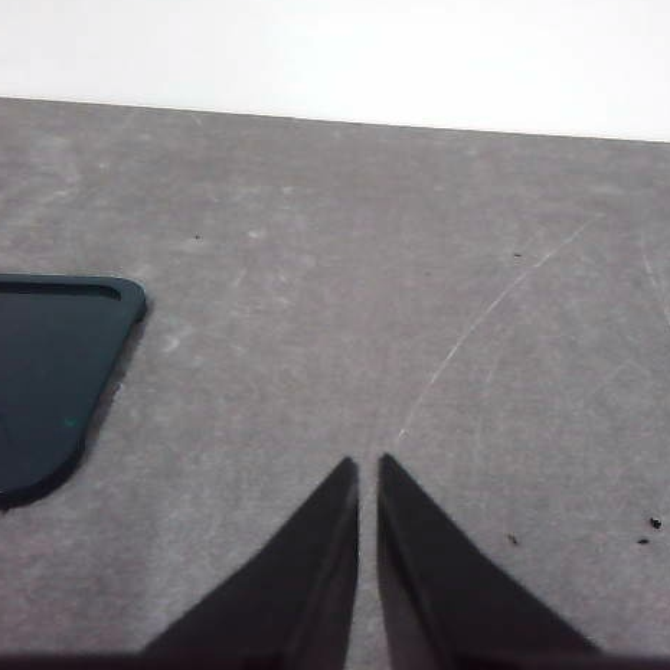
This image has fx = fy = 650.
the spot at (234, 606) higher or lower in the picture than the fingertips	lower
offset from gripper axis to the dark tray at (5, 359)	174 mm left; 59 mm down
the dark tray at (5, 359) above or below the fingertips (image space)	above
